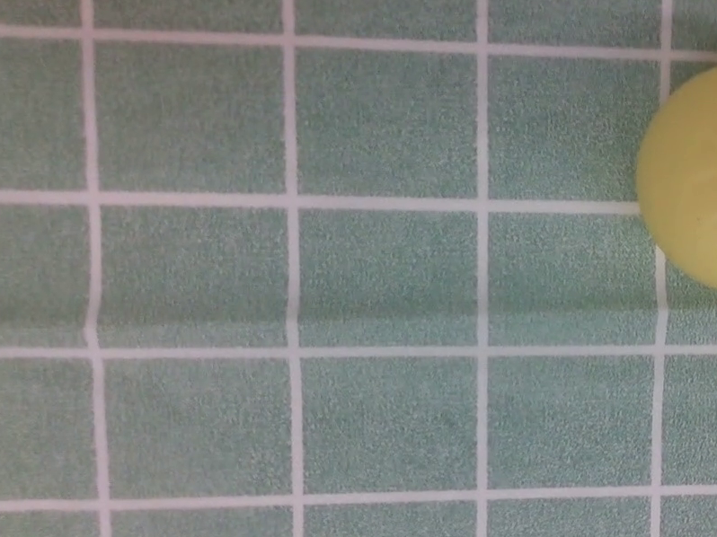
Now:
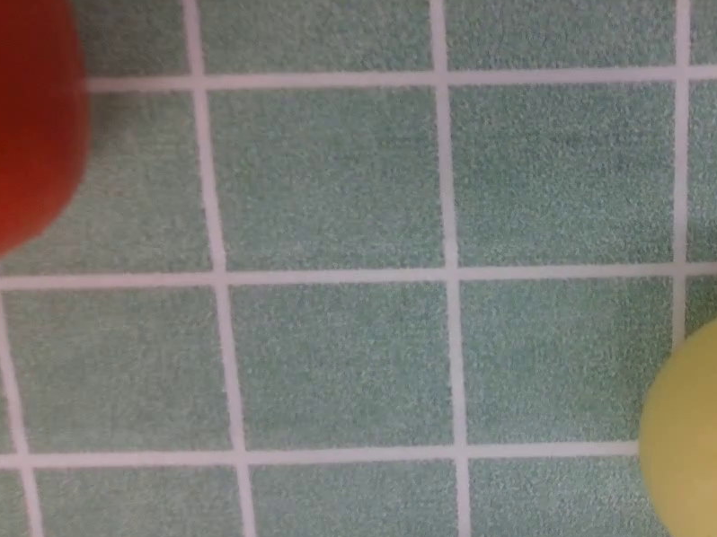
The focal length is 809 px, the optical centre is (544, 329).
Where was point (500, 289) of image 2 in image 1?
[522, 64]
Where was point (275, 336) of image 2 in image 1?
[331, 93]
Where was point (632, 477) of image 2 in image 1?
[624, 234]
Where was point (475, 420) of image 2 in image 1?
[496, 178]
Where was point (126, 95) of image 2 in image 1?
out of view
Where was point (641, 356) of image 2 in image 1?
[634, 128]
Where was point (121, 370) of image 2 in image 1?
[194, 116]
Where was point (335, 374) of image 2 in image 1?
[380, 130]
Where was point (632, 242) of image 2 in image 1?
[629, 31]
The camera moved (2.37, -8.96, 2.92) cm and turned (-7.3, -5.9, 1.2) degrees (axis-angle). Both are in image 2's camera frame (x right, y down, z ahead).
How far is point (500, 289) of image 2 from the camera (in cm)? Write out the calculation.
Same point in image 1: (522, 64)
Lens distortion: small
Corrected for the turn = (522, 64) rotated by (7.3, 5.9, -1.2) degrees = (600, -57)
Shift in y = -57 - 289 = -346 px
Pixels from centre = -57 - 329 = -386 px
Depth = (focal length · move down - pixels from centre · move ahead) / shift = (809 · (-8.96) - (-386) · 2.92) / (-346) = (-7248.64 - (-1127.12)) / (-346) = -6121.52 / (-346) = 17.7 cm
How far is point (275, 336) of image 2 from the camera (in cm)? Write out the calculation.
Same point in image 1: (331, 93)
Lens distortion: small
Corrected for the turn = (331, 93) rotated by (7.3, 5.9, -1.2) degrees = (404, -13)
Shift in y = -13 - 336 = -349 px
Pixels from centre = -13 - 329 = -342 px
Depth = (focal length · move down - pixels from centre · move ahead) / shift = (809 · (-8.96) - (-342) · 2.92) / (-349) = (-7248.64 - (-998.64)) / (-349) = -6250 / (-349) = 17.9 cm
